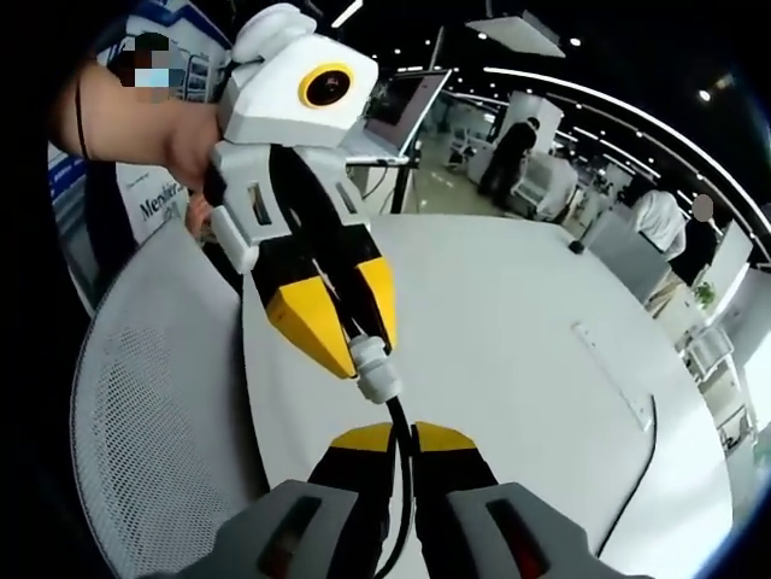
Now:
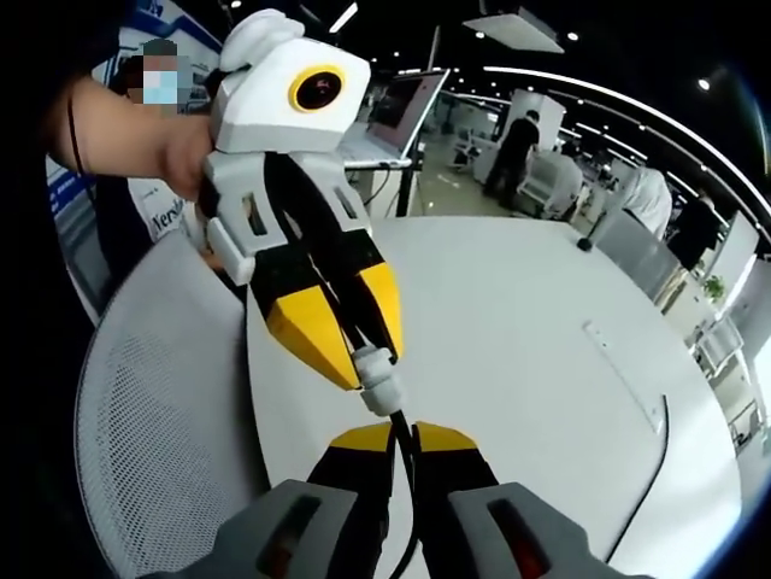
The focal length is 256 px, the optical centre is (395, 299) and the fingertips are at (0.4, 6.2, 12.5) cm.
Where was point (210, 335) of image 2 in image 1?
[206, 326]
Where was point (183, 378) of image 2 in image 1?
[180, 368]
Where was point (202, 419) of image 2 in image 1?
[199, 413]
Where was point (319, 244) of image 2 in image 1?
[320, 236]
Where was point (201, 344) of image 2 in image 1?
[198, 334]
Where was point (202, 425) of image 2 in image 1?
[199, 419]
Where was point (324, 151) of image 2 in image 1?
[328, 146]
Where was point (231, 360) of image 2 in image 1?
[227, 351]
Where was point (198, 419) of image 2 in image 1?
[194, 413]
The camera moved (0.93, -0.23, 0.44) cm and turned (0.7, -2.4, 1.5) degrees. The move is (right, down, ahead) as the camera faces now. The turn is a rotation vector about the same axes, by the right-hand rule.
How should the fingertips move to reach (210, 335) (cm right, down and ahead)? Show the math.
Same point in image 1: (206, 326)
Lens distortion: large, but it mostly cancels out here
Corrected for the turn = (206, 326) rotated by (-0.7, 2.4, -1.5) degrees = (223, 333)
Shift in x = 223 - 210 = 13 px
Pixels from centre = 223 - 395 = -172 px
Depth = (focal length · move right - pixels from centre · move ahead) / shift = (256 · 0.93 - (-172) · 0.44) / 13 = (238.08 - (-75.68)) / 13 = 313.76 / 13 = 24.1 cm
Right of the camera ≈ -21.9 cm
Down from the camera ≈ 4.4 cm
Offset = (right, down, depth) - fingertips = (-21.9, 4.4, 24.1) - (0.4, 6.2, 12.5) = (-22.3, -1.8, 11.6) cm
If I closed now, would that point be between the fingertips? no
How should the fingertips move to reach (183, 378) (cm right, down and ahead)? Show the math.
Same point in image 1: (180, 368)
Lens distortion: too large to triangulate
Depth ≈ 17.8 cm
Right of the camera ≈ -21.0 cm
Down from the camera ≈ 7.8 cm
Offset = (right, down, depth) - fingertips = (-21.0, 7.8, 17.8) - (0.4, 6.2, 12.5) = (-21.4, 1.6, 5.3) cm
If I closed now, would that point be between the fingertips? no
